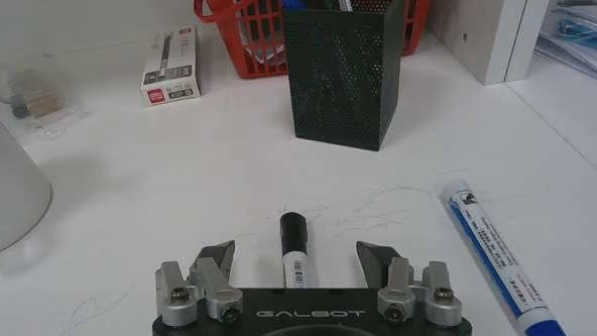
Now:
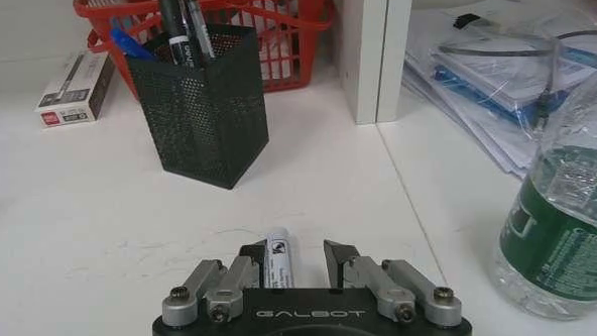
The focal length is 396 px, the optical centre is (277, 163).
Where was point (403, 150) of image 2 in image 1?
[547, 106]
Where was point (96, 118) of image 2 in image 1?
[201, 94]
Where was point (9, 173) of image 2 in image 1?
[128, 149]
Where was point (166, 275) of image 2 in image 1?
[344, 237]
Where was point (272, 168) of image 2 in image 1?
[412, 129]
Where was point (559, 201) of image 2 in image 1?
out of view
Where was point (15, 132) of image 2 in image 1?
[119, 112]
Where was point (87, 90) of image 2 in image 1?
[189, 66]
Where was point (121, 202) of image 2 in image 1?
[262, 169]
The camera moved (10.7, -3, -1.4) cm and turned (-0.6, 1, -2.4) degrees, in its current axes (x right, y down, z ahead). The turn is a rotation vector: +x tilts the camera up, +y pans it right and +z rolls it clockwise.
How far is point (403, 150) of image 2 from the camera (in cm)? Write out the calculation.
Match in image 1: (547, 106)
Lens distortion: small
Without the rotation = (547, 106) rotated by (0.6, -1, 2.4) degrees = (540, 114)
Parallax in x = 540 - 403 = 137 px
Pixels from centre = 540 - 277 = 263 px
Depth = (focal length * move right - pixels from centre * move ahead) / parallax = (396 * 10.7 - 263 * (-1.4)) / 137 = (4237.2 - (-368.2)) / 137 = 4605.4 / 137 = 33.6 cm
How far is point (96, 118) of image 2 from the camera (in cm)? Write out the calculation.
Match in image 1: (201, 94)
Lens distortion: small
Without the rotation = (201, 94) rotated by (0.6, -1, 2.4) degrees = (197, 86)
Parallax in x = 197 - 96 = 101 px
Pixels from centre = 197 - 277 = -80 px
Depth = (focal length * move right - pixels from centre * move ahead) / parallax = (396 * 10.7 - (-80) * (-1.4)) / 101 = (4237.2 - 112) / 101 = 4125.2 / 101 = 40.8 cm
